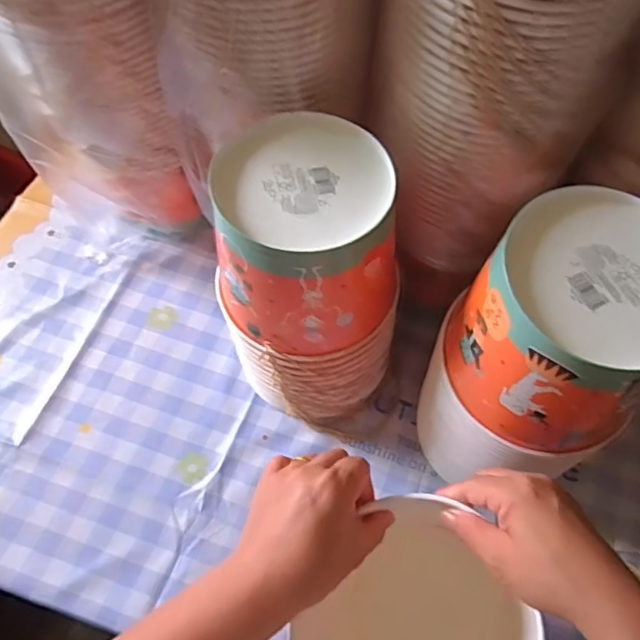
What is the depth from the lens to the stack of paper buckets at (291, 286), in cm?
51.9
